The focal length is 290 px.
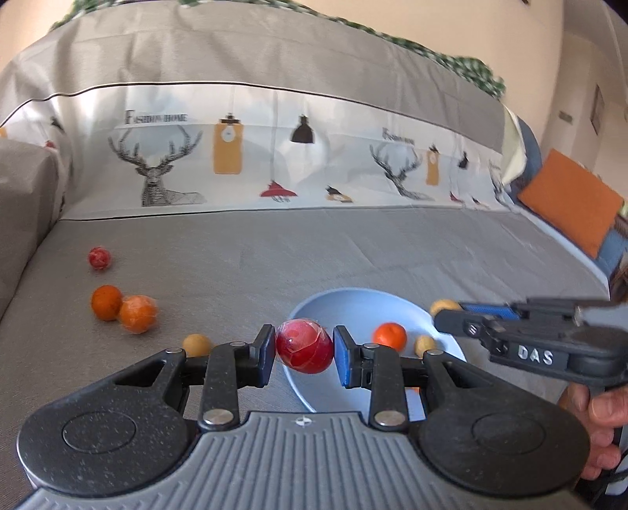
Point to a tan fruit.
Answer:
[442, 305]

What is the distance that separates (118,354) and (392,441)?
0.270 m

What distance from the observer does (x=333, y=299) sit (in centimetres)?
33.2

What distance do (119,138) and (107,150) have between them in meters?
0.033

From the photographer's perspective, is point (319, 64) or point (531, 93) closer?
point (319, 64)

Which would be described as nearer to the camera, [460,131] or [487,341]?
[487,341]

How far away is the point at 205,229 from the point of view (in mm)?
444

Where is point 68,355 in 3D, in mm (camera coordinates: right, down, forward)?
(-230, 90, 202)

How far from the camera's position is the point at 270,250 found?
0.431 metres

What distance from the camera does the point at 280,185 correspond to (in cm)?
61.8

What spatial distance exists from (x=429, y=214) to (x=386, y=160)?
18.6 cm

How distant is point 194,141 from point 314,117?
0.272m

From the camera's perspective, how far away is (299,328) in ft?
0.461

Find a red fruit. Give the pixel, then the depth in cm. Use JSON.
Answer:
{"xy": [304, 345], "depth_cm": 13.5}

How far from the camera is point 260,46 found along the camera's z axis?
49.8cm

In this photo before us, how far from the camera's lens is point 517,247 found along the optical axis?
0.662 m

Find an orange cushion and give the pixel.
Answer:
(568, 204)

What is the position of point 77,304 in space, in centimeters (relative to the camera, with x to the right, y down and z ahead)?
(-26.0, 4.8, 25.5)

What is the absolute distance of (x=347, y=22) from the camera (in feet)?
2.062

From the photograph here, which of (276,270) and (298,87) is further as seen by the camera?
(298,87)
